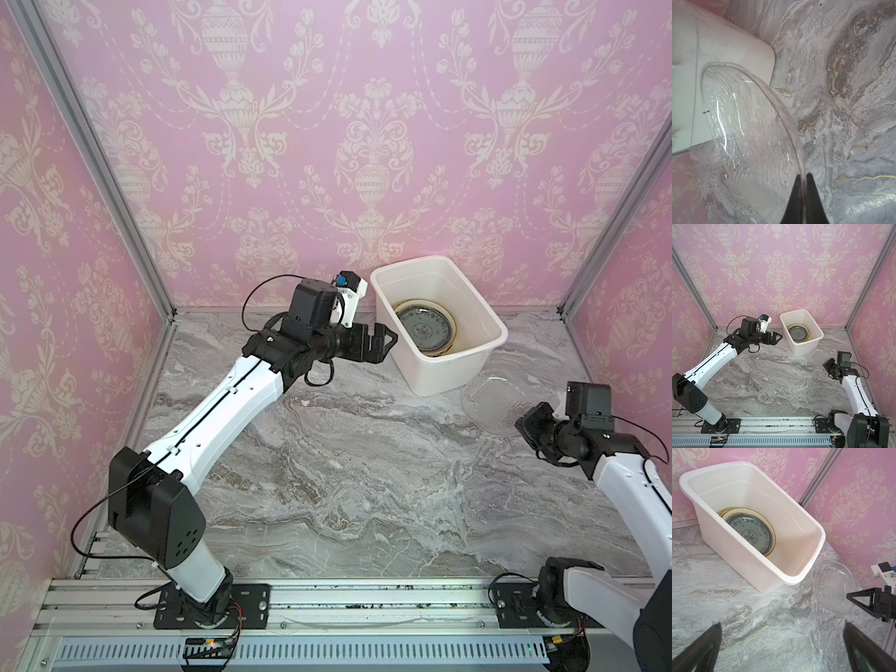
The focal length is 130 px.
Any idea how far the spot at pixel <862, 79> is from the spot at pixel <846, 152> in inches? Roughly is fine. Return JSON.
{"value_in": 4}
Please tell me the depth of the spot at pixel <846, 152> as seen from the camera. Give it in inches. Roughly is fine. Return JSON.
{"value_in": 7}
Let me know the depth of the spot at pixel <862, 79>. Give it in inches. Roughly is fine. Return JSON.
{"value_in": 6}
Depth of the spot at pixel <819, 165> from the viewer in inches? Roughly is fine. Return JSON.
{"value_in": 8}
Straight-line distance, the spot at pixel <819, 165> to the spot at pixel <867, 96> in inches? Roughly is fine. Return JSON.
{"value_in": 5}
